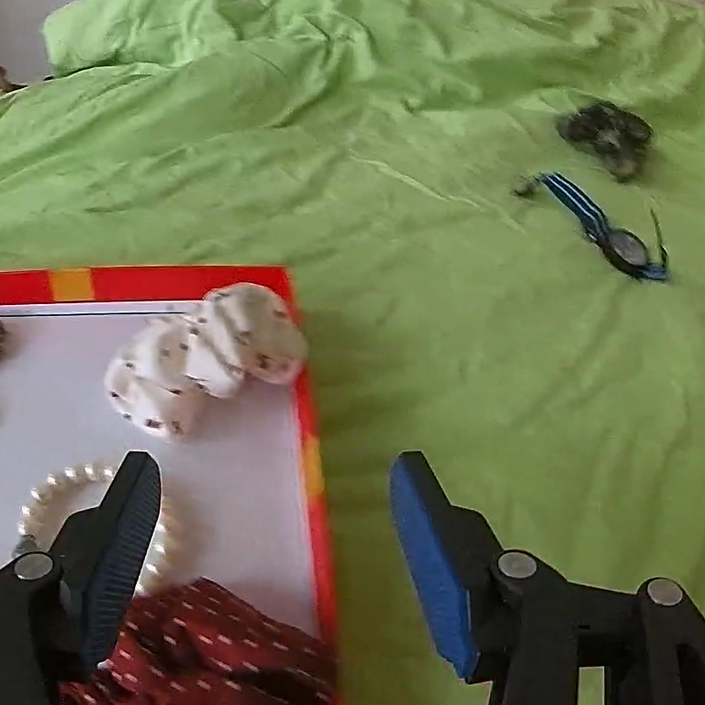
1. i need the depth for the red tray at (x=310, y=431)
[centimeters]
20.2 centimeters
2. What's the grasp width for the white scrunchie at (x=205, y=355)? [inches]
1.6 inches
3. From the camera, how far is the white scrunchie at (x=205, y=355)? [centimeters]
20.3 centimeters
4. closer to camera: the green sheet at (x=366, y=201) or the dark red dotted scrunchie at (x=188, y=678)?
The dark red dotted scrunchie
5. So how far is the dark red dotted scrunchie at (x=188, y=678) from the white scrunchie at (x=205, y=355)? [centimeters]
11.9 centimeters
